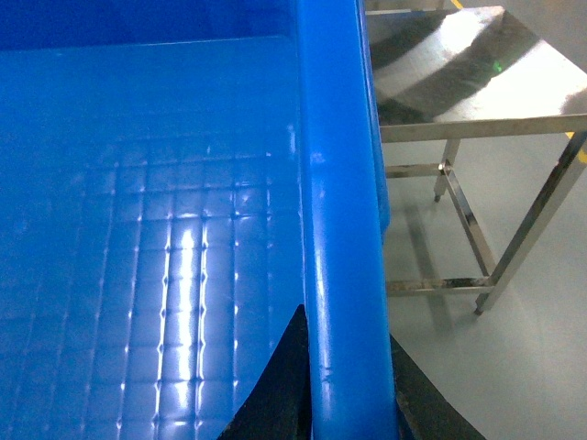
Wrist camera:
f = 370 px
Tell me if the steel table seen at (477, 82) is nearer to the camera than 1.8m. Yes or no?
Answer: Yes
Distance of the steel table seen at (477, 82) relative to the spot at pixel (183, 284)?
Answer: 0.877m
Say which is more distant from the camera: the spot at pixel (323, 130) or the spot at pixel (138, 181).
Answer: The spot at pixel (138, 181)
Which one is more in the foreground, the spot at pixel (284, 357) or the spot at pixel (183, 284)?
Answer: The spot at pixel (284, 357)
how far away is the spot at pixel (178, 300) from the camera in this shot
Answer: 0.228m
